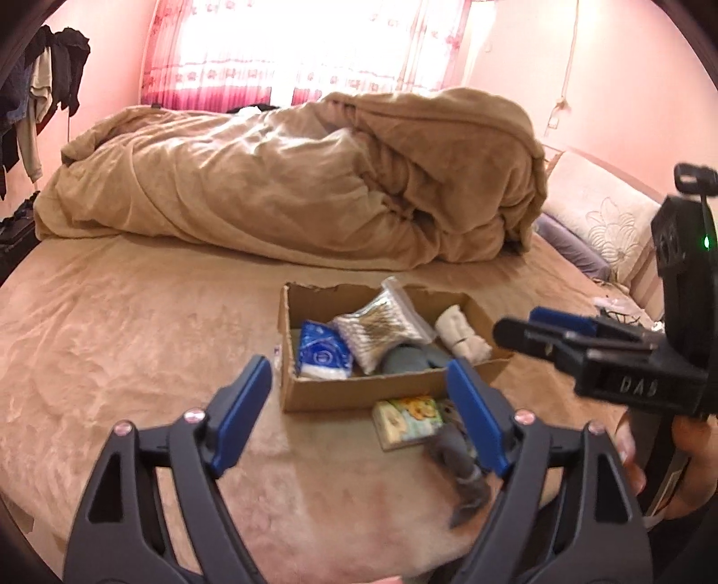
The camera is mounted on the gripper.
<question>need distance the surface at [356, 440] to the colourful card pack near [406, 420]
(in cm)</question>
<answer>The distance is about 5.2 centimeters.</answer>
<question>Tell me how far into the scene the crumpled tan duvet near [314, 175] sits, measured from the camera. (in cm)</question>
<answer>Estimated at 39.4 centimeters.</answer>
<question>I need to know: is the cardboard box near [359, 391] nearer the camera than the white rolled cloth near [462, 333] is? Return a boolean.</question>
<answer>true</answer>
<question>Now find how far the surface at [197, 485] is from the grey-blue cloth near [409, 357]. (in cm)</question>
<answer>Roughly 25.8 centimeters.</answer>
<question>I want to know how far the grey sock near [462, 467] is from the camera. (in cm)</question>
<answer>Close to 20.6 centimeters.</answer>
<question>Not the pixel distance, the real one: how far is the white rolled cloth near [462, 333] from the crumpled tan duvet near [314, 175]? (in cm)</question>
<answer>Around 31.2 centimeters.</answer>
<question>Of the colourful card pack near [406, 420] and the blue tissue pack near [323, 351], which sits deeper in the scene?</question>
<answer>The blue tissue pack lies farther out.</answer>
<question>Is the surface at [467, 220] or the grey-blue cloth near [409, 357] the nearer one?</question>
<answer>Looks like the grey-blue cloth near [409, 357].</answer>
